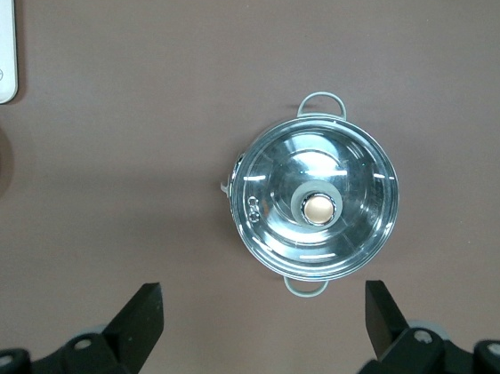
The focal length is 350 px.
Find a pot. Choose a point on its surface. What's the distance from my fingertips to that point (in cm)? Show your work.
Where the fingertips would meet: at (264, 287), depth ≈ 16.4 cm
Pot: at (313, 208), depth ≈ 44.8 cm
Forward = object depth - fingertip depth = 44.8 - 16.4 = 28.4 cm
Right of the fingertips ≈ 4.5 cm
Down from the fingertips ≈ 0.0 cm
Straight-line distance = √(forward² + right² + down²) = √(28.4² + 4.5² + 0.0²) = 28.8 cm
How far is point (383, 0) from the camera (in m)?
0.594
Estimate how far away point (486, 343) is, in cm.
9.8
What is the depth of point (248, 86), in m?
0.604
